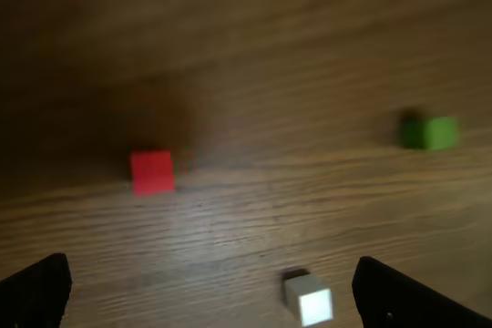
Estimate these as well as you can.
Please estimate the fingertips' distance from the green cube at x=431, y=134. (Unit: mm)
257mm
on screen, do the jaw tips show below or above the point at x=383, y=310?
above
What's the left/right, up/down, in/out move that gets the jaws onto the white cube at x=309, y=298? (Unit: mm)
73mm right, then 121mm down, then 92mm forward
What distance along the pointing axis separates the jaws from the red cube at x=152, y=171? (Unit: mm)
113mm
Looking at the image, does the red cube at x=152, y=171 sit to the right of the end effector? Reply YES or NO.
NO
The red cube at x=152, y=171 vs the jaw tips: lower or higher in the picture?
higher
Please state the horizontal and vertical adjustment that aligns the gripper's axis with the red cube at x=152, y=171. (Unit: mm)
47mm left, then 24mm down
